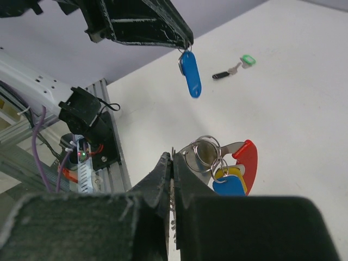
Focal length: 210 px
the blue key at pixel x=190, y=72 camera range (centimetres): 20.4
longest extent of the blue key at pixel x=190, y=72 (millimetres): 45
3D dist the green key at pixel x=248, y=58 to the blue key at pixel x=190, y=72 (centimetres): 43.9
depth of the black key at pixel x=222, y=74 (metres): 0.566
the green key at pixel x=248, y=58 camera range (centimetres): 57.5
